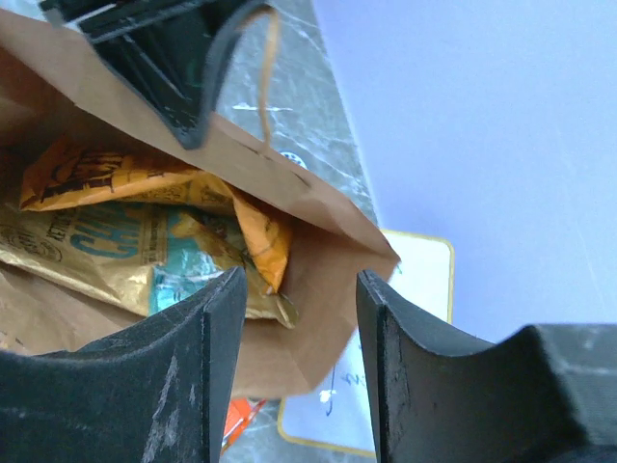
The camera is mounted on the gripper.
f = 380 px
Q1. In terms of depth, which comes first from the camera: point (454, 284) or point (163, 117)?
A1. Point (163, 117).

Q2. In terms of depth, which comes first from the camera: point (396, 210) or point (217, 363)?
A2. Point (217, 363).

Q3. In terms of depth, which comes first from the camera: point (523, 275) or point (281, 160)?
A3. Point (281, 160).

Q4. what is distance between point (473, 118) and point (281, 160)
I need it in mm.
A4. 381mm.

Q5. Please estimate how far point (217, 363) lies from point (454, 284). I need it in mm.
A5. 553mm.

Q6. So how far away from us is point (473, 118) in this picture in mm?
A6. 523mm.

